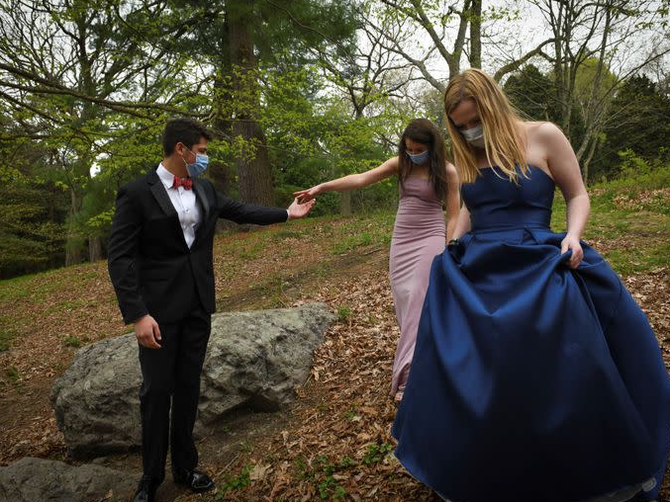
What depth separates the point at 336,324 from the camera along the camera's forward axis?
6030mm

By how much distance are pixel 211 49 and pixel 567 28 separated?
1154 cm

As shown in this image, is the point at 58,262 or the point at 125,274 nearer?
the point at 125,274

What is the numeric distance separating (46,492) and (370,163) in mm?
10922

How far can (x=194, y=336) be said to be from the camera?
3203mm

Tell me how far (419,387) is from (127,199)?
2.22 m

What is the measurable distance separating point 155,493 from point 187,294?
1658 millimetres

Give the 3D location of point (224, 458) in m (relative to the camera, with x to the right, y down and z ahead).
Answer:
(-1.01, 1.88, 3.93)

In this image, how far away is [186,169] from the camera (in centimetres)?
315

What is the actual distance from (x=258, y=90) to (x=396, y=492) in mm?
8594

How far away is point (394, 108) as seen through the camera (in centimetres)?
1198

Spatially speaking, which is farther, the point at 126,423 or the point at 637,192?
the point at 637,192

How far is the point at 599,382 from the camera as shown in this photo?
1.93m

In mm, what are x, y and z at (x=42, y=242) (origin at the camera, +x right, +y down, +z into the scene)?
(-16711, -481, 24581)

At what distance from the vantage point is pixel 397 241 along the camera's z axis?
406 centimetres

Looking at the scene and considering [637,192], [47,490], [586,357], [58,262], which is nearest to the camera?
[586,357]

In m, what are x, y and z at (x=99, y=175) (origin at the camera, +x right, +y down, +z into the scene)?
(-7.44, -2.39, 13.60)

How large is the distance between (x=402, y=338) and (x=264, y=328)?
185 cm

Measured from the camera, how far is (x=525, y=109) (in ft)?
68.2

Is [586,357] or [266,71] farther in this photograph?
[266,71]

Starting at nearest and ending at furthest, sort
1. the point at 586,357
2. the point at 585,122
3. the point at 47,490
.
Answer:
1. the point at 586,357
2. the point at 47,490
3. the point at 585,122

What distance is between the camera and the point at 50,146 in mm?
7928

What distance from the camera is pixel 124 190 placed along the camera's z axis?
116 inches
